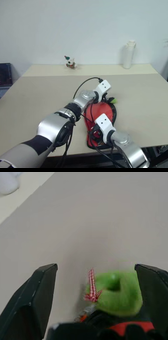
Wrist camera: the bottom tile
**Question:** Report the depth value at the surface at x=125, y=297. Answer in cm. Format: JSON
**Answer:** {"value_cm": 11.1}

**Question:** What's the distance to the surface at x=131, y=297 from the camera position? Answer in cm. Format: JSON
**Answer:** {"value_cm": 10.8}

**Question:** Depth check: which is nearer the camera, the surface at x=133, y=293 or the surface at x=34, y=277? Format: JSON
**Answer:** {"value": "surface at x=34, y=277"}

